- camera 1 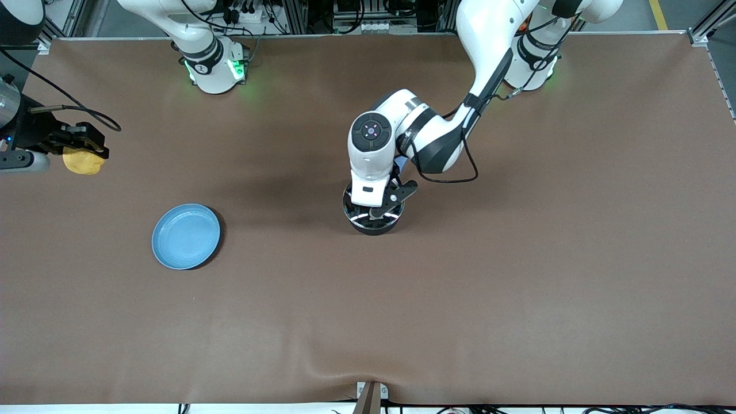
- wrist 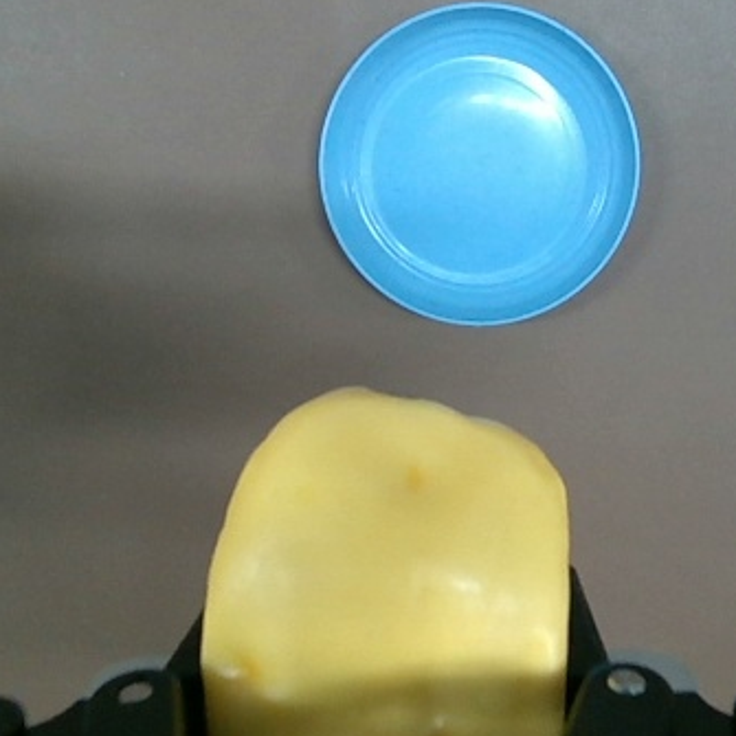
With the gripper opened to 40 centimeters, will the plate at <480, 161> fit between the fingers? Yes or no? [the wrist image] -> Yes
